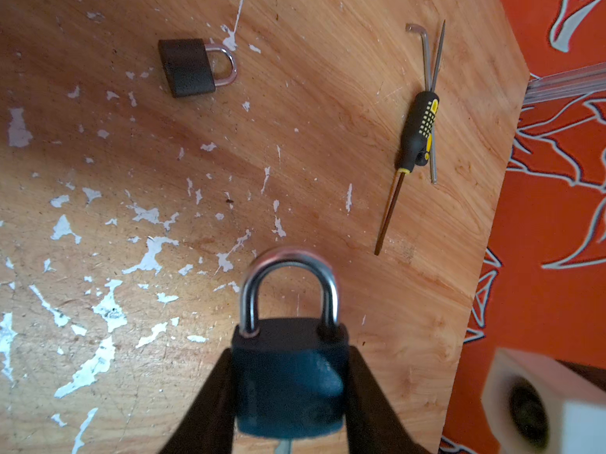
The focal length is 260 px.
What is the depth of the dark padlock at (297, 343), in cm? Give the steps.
Actual size ≈ 3.6 cm
Endpoints: (231, 343), (348, 343)
Size in the image = 348 − 231 = 117 px
Depth = focal length × actual size / size in the image = 260 × 3.6 / 117 = 8.0 cm
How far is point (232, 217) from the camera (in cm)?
21.3
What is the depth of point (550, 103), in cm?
56.3
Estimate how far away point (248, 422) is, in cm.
8.0
